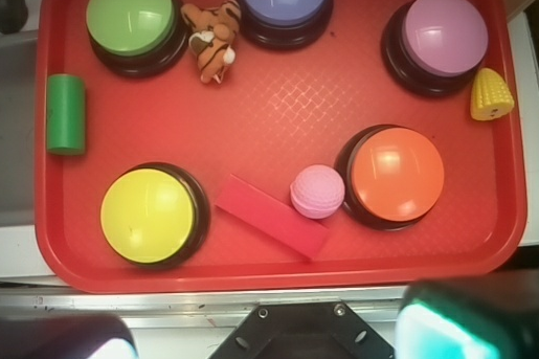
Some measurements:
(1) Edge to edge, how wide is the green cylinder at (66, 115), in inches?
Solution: 1.1
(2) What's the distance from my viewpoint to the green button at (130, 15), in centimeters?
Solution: 25.7
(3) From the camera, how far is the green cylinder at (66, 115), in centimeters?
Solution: 26.2
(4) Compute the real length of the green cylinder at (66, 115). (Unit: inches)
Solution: 2.5
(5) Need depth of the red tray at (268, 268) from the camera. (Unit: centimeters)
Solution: 28.0
